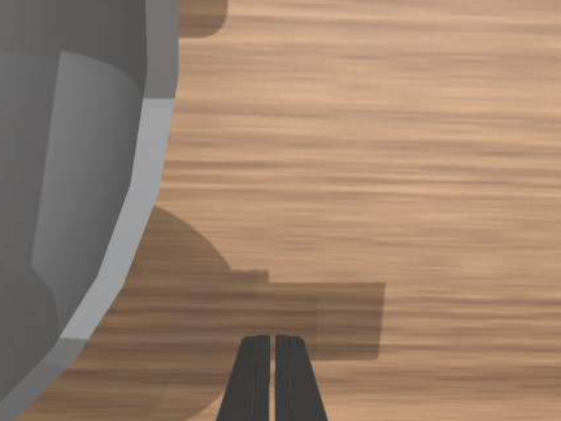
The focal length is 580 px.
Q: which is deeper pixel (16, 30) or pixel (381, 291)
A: pixel (381, 291)
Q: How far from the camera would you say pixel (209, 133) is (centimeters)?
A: 11.1 centimeters
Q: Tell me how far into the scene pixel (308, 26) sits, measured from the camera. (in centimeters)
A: 10.3 centimeters
